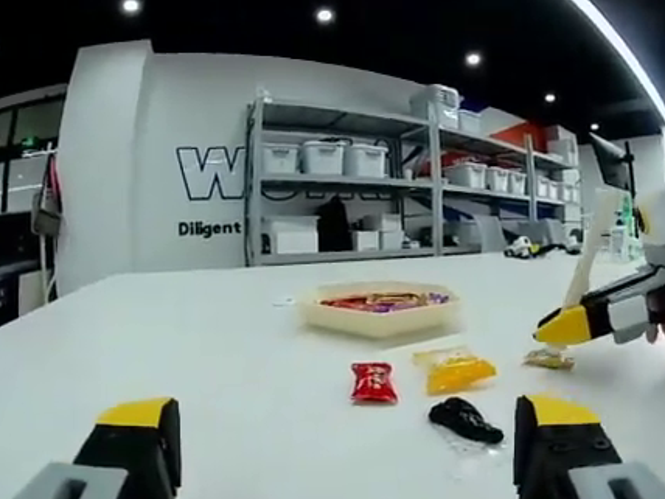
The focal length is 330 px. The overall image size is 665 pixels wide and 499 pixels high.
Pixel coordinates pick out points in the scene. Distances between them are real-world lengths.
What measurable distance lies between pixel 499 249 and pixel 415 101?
166.5 cm

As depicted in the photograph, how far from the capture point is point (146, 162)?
235.4 centimetres

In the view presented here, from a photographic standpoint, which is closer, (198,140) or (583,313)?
(583,313)

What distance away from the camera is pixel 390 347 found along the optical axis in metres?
0.31

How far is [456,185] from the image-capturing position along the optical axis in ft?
9.10

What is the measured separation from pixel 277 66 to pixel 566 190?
13.047ft

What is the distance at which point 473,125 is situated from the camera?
293.8cm

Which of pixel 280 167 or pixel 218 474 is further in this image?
pixel 280 167

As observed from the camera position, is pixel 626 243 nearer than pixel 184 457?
No

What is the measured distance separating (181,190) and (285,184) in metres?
0.89

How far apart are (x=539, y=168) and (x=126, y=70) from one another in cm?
493.2

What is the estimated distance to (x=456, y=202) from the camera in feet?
10.97

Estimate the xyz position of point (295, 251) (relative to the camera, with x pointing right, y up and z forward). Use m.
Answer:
(-0.260, -0.010, 2.327)

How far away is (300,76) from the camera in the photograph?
287.5 centimetres

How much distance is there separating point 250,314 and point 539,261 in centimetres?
100.2

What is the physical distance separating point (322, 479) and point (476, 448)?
0.273 ft

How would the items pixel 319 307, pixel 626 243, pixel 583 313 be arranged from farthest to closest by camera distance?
pixel 626 243 → pixel 319 307 → pixel 583 313

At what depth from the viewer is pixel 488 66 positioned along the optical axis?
3197 millimetres

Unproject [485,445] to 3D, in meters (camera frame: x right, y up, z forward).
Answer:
(0.083, -0.107, 0.141)

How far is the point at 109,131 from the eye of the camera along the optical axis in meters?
2.00

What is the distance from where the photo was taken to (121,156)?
206.0 centimetres

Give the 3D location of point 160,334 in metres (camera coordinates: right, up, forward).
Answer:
(-0.207, -0.101, 0.346)

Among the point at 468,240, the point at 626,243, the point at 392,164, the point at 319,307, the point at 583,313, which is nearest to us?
the point at 583,313
